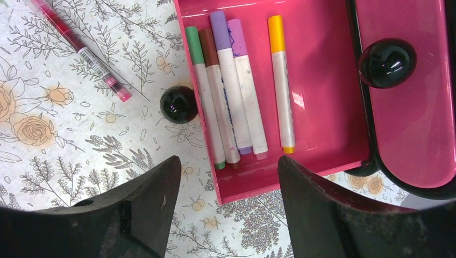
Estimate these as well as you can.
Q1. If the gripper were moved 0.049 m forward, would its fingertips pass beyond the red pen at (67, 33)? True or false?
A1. false

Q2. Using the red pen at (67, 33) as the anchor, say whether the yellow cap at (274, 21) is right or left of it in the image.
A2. right

